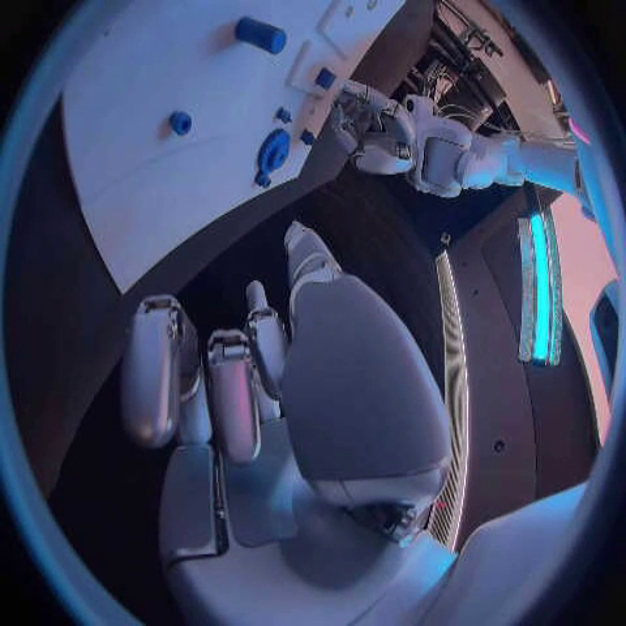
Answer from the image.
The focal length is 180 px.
Q1. Estimate the distance from the camera to the disc at pixel 274,149.
A1. 20.6 cm

Q2. Estimate the distance from the camera to the spot at pixel 343,201.
A2. 141.6 cm

Q3. Estimate the distance from the camera to the spot at pixel 436,232.
A3. 203.8 cm

Q4. Estimate the distance from the camera to the spot at pixel 241,153.
A4. 17.5 cm

Q5. Estimate the distance from the camera to the spot at pixel 281,158.
A5. 22.8 cm

Q6. Estimate the distance from the camera to the spot at pixel 223,150.
A6. 14.7 cm

Q7. Between the spot at pixel 184,209 and the spot at pixel 372,218, what's closest to the camera?
A7. the spot at pixel 184,209

